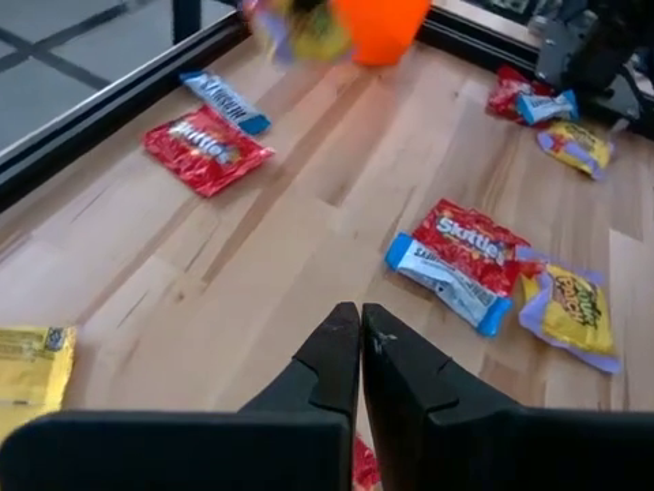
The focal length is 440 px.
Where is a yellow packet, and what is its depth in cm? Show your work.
Location: (568, 142)
Endpoints: (545, 130), (608, 163)
Apparent span = sqrt((608 - 545)^2 + (163 - 130)^2) = 71 px
Real span: about 7.3 cm
Depth = focal length * real span / apparent span = 440 * 7.3 / 71 = 45.2 cm
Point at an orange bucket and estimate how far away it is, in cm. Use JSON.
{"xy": [380, 21], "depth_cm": 45.5}
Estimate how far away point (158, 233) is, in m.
0.296
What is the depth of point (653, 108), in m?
0.514
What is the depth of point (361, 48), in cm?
47.7
